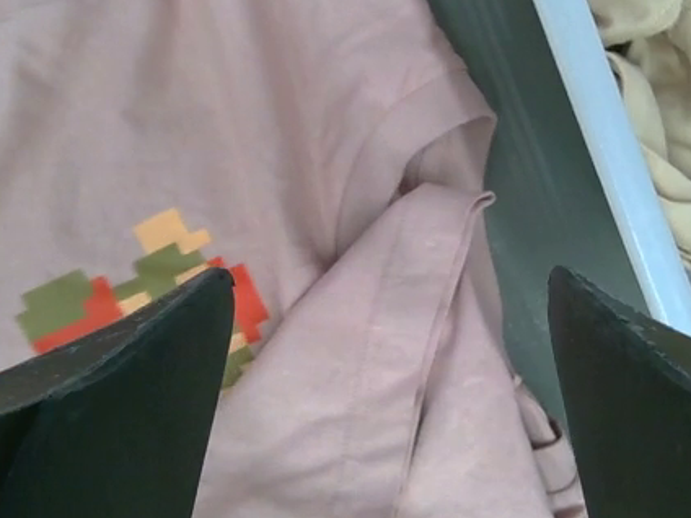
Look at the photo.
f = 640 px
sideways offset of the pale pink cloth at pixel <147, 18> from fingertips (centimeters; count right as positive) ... -10.6
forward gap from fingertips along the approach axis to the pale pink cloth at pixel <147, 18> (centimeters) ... 15.1
